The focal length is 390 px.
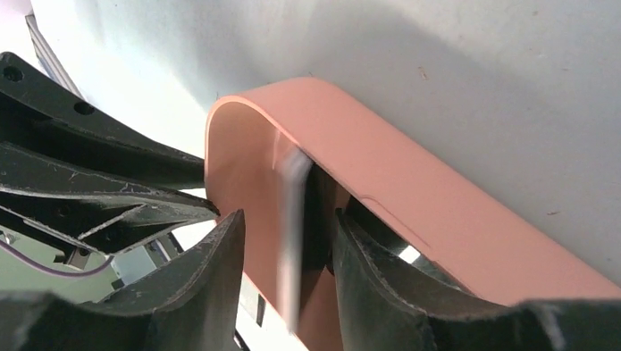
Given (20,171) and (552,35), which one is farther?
(20,171)

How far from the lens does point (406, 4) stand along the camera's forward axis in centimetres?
12.6

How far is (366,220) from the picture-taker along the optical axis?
0.477ft

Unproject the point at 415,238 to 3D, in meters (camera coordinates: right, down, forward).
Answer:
(0.028, 0.016, 0.103)

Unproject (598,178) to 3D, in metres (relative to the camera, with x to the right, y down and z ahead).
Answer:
(0.076, 0.001, 0.105)

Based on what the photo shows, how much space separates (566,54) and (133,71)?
327mm

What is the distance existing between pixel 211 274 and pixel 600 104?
0.103 metres

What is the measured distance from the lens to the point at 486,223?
0.367 feet

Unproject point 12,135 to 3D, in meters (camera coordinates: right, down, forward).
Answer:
(-0.146, -0.020, 0.181)

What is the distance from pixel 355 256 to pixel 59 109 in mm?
165

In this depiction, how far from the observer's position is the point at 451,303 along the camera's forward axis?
6.9 centimetres

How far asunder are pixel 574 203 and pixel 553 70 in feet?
0.124

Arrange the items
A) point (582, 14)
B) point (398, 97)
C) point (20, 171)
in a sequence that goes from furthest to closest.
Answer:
point (20, 171)
point (398, 97)
point (582, 14)

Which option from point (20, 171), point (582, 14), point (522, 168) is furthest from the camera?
point (20, 171)

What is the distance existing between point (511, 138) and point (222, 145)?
0.380 ft

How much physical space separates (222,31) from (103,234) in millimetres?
130

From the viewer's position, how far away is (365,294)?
0.087 meters

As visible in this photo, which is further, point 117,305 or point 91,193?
point 91,193

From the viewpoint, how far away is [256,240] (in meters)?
0.194

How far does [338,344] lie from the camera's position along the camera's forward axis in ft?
0.550

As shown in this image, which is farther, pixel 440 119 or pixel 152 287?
pixel 440 119

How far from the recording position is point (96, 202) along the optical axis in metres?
0.194

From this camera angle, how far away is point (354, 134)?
131 mm
